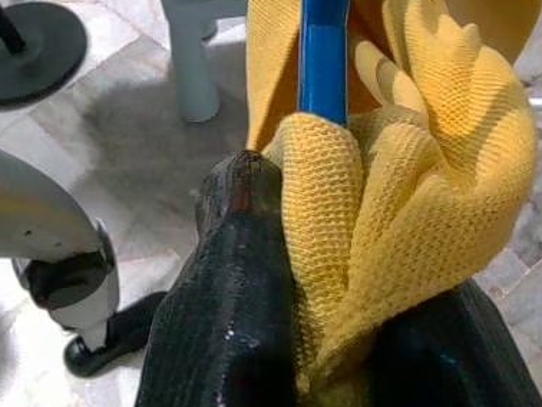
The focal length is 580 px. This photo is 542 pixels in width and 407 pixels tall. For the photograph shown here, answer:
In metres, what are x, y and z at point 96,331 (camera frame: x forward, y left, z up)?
(0.795, 0.236, -0.173)

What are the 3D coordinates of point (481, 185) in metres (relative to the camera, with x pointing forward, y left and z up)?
(0.068, -0.025, 0.002)

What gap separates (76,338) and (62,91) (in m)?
0.537

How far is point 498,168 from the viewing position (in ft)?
0.229

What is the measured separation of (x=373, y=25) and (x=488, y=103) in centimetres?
3.5

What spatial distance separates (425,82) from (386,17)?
2.2 centimetres

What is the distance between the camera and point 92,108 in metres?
1.140

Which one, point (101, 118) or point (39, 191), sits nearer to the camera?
point (39, 191)

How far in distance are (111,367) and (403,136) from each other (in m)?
0.901

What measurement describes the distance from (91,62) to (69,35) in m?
0.087

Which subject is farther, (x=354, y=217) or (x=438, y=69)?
(x=438, y=69)

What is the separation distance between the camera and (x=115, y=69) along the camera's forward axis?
3.880ft

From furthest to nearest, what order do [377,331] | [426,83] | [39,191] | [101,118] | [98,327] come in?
[101,118]
[98,327]
[39,191]
[426,83]
[377,331]

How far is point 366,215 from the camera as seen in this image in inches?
2.51

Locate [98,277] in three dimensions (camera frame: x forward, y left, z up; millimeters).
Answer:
(612, 181, -77)

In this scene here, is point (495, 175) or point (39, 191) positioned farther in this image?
point (39, 191)

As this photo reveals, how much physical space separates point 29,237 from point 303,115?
47.4 centimetres

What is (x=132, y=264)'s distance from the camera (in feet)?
3.186

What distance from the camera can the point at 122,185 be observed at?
1046 millimetres

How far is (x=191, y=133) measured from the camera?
3.569 feet

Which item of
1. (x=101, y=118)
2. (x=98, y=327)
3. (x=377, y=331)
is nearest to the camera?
(x=377, y=331)

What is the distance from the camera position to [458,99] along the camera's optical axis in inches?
3.35

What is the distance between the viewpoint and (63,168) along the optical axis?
107.5cm
